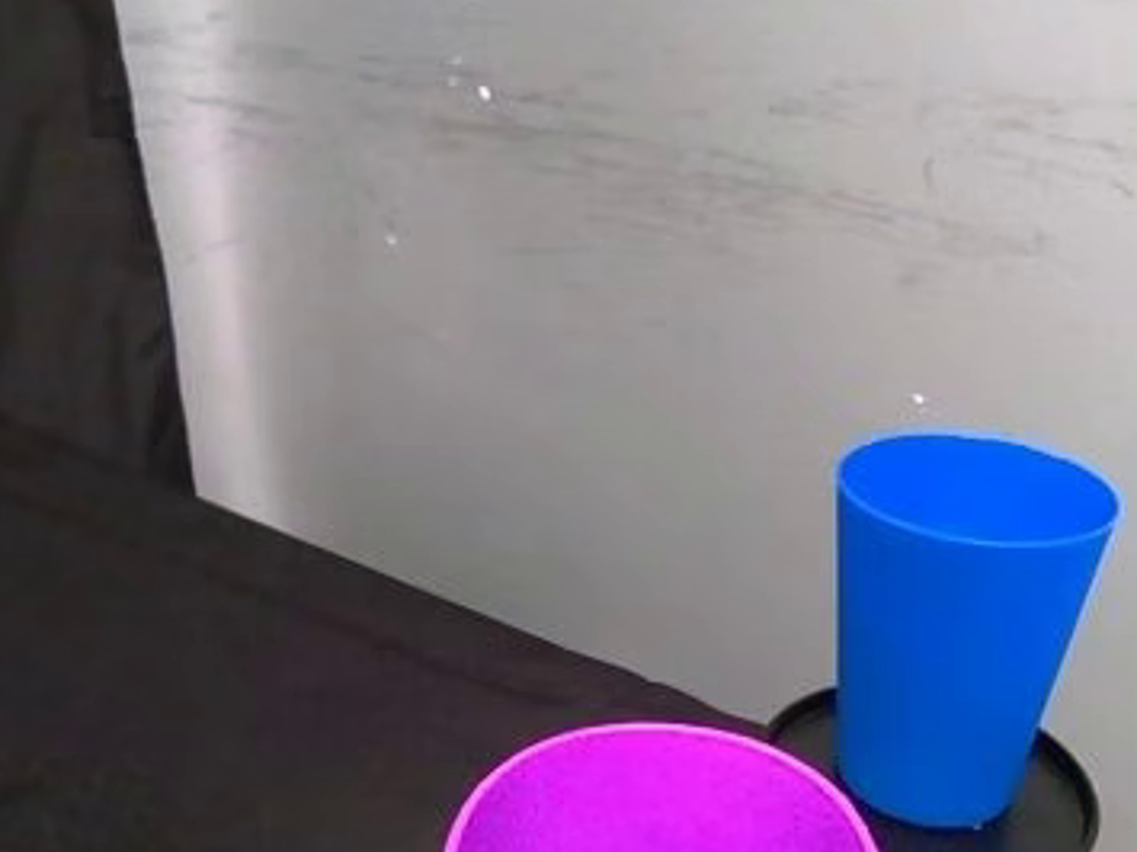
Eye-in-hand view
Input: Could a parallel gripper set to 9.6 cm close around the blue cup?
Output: Yes.
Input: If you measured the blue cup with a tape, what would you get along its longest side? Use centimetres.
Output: 9.6 cm.
